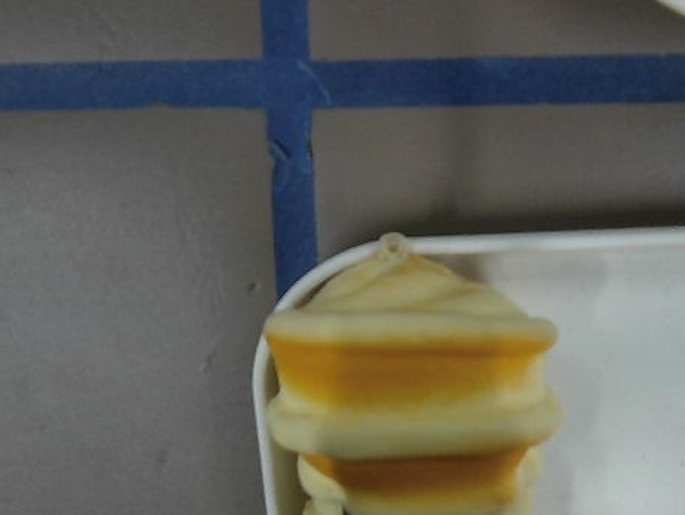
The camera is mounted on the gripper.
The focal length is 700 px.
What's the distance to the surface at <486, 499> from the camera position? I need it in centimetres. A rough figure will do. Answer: 13 centimetres
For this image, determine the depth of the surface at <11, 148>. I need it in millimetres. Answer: 160 millimetres
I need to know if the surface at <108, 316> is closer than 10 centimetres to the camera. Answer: No
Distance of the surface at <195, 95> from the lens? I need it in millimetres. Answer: 154 millimetres
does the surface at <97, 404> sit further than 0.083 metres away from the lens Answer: Yes
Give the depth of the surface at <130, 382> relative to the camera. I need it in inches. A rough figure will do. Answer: 7 inches
